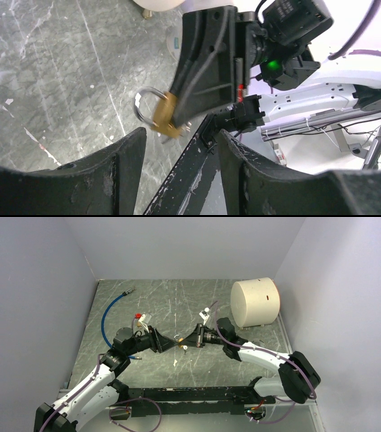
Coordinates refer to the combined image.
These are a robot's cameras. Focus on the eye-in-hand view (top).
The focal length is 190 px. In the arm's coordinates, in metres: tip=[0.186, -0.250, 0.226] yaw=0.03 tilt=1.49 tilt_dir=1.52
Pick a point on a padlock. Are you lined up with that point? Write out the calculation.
Padlock: at (165, 117)
Going straight down, the gripper lands at: (76, 175)
Offset right in the image: about -0.001 m
Offset up in the image: about 0.020 m
Image right, in the arm's axes = (cos(yaw), sin(yaw)) = (cos(0.03), sin(0.03)) = (1.000, 0.030)
Image up, in the arm's axes = (-sin(yaw), cos(yaw)) = (-0.030, 1.000)
Move = offset right * image right + offset up * image up = -0.001 * (1.000, 0.030) + 0.020 * (-0.030, 1.000) = (-0.002, 0.020) m
Target = tip + move = (0.186, -0.250) + (-0.002, 0.020) = (0.184, -0.230) m
Length of the move = sqrt((-0.002)^2 + 0.020^2) = 0.02010 m
Lined up (within 0.02 m)? 0.02010 >= 0.02, so no
